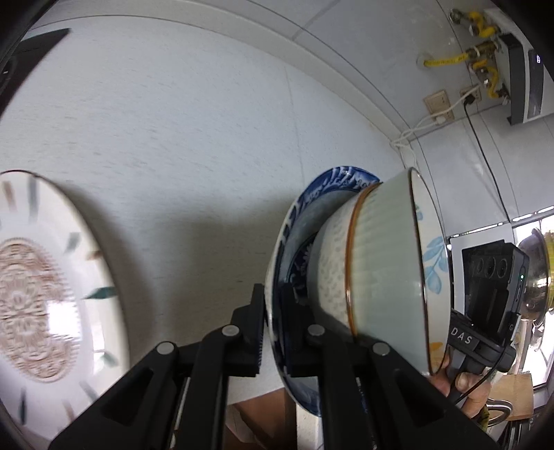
Say whether pixel <412, 329> sits closer to the lens than pixel <156, 185> does. Yep.
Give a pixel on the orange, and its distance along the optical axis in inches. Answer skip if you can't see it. skip
Judging by depth only, is pixel <258, 78> nearer to the viewer than the white counter located at <172, 138>? Answer skip if you can't see it. Nope.
What's the z-distance of pixel <215, 205> from the camera, in inches? Leave out the unit. 7.8
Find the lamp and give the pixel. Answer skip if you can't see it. skip
